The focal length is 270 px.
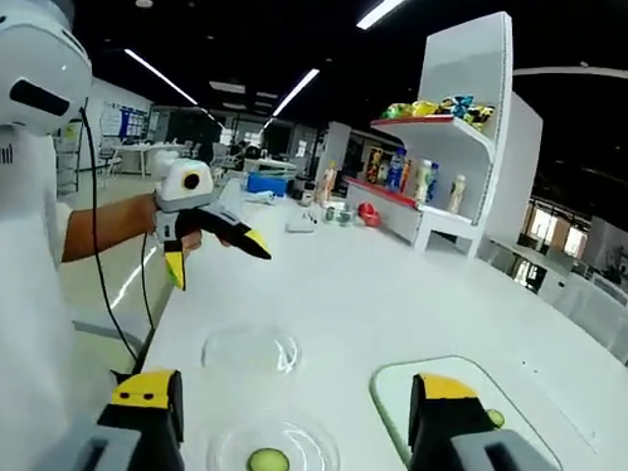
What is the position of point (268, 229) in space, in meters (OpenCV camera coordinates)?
(-0.133, -0.017, 0.774)

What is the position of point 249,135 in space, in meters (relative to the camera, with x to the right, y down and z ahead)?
(-1.641, -2.632, 6.445)

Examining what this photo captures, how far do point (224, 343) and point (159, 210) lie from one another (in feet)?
0.649

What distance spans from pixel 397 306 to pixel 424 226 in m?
0.554

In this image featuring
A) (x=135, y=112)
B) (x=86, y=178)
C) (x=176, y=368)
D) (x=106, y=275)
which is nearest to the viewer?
(x=176, y=368)

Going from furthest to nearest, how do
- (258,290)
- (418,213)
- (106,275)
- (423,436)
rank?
(106,275) > (418,213) > (258,290) > (423,436)

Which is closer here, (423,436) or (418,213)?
(423,436)

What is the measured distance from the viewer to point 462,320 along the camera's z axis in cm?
46.9

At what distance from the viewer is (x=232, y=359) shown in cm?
26.4

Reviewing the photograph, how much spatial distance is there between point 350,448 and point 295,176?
4.421ft

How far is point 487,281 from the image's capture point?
781 millimetres

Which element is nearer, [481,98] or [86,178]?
[481,98]

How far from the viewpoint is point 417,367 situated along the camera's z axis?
305 mm

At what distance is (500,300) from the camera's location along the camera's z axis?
63.0 centimetres

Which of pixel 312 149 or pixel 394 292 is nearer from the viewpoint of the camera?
pixel 394 292

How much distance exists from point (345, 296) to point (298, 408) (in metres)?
0.274

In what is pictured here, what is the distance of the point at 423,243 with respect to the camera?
3.142 ft

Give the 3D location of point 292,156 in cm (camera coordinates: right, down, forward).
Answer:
(-54.8, -208.9, 680.7)

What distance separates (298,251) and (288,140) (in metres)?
6.563

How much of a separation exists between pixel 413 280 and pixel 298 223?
0.377 m

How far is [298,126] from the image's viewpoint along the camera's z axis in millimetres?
6594

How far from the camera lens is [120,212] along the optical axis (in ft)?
1.123

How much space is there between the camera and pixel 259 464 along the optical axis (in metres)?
0.147
